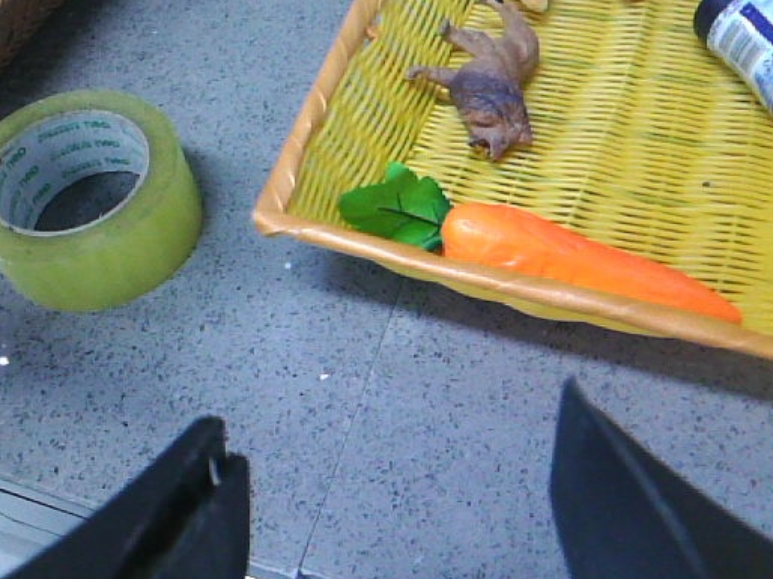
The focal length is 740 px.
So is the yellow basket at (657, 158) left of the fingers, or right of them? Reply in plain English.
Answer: With the gripper as reference, the yellow basket at (657, 158) sits to the right.
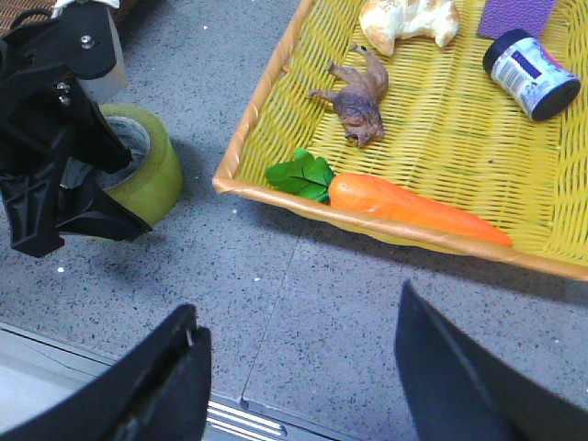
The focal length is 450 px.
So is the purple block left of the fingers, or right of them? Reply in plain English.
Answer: With the gripper as reference, the purple block sits to the right.
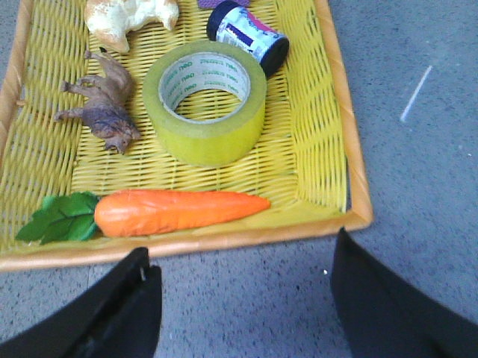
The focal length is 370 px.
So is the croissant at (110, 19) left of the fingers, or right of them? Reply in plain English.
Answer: With the gripper as reference, the croissant at (110, 19) sits to the left.
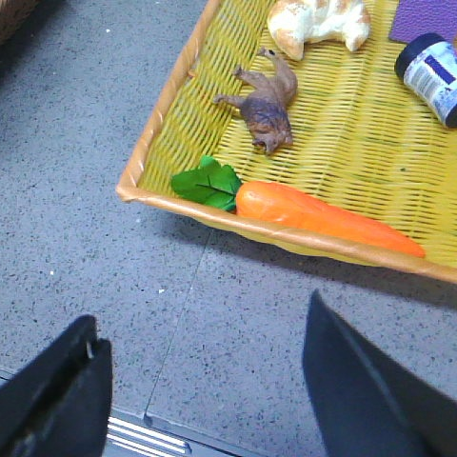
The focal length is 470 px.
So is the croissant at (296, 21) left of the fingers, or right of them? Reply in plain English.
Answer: With the gripper as reference, the croissant at (296, 21) sits to the right.
